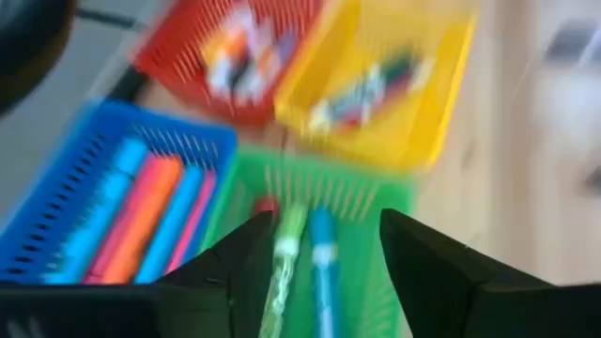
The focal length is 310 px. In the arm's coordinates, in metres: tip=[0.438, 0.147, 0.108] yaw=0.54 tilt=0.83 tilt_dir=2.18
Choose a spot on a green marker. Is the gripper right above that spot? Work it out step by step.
Green marker: at (293, 222)
Going straight down, the gripper lands at: (331, 271)
Gap right in the picture: about -0.024 m
Gap up in the picture: about 0.033 m
Picture right, in the arm's axes = (cos(yaw), sin(yaw)) = (cos(0.54), sin(0.54)) = (0.858, 0.514)
Picture up, in the arm's axes = (-sin(yaw), cos(yaw)) = (-0.514, 0.858)
Move = gap right * picture right + gap up * picture up = -0.024 * (0.858, 0.514) + 0.033 * (-0.514, 0.858) = (-0.038, 0.016) m
Goal = tip + move = (0.438, 0.147) + (-0.038, 0.016) = (0.400, 0.163) m
Length of the move = sqrt((-0.038)^2 + 0.016^2) = 0.041 m
Lined up (within 0.02 m)? 0.041 >= 0.02, so no
